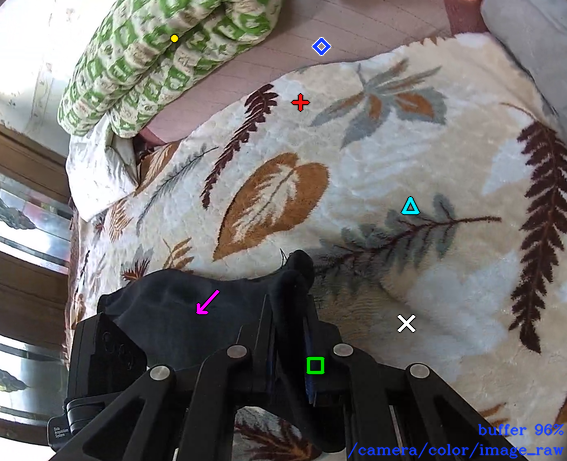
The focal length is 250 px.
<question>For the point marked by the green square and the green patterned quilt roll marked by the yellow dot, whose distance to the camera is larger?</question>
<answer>the green patterned quilt roll marked by the yellow dot</answer>
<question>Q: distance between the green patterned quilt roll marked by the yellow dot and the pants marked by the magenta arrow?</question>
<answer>33.2 centimetres</answer>
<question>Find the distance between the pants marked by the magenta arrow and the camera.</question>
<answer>26.8 centimetres</answer>
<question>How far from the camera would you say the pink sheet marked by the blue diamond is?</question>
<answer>28.9 centimetres</answer>
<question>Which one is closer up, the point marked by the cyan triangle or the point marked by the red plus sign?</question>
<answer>the point marked by the cyan triangle</answer>
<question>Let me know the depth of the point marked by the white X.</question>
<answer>16.2 centimetres</answer>
